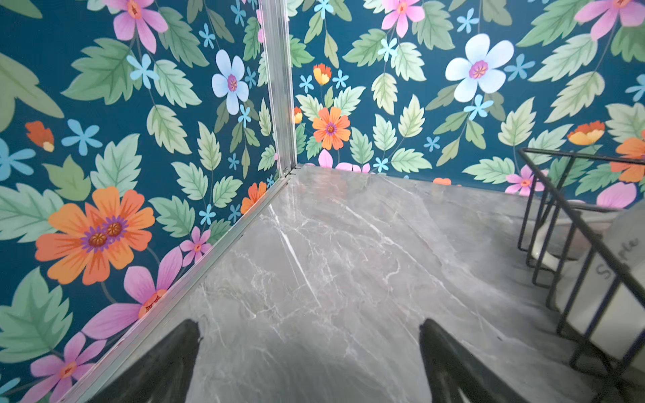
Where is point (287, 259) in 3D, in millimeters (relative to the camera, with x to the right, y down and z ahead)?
(-30, 68, 297)

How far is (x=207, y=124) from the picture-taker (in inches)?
13.74

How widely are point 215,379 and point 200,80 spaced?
0.34 meters

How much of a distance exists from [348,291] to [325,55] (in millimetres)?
406

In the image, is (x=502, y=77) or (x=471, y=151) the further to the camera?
(x=471, y=151)

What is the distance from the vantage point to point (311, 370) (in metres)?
0.19

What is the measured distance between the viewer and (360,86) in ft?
1.44

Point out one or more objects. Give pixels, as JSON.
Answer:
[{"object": "dish rack", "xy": [589, 240]}]

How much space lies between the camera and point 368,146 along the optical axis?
48.8cm

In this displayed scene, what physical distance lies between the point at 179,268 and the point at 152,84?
237mm

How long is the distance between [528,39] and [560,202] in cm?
30.2

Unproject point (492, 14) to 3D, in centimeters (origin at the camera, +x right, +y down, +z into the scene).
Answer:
(26.9, -25.9, 32.9)

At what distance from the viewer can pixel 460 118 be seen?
1.324ft

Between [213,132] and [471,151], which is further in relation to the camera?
[471,151]

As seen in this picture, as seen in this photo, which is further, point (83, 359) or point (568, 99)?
point (568, 99)

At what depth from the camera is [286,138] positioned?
0.53 metres

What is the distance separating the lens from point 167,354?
0.245 ft

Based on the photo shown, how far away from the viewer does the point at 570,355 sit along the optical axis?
194 millimetres
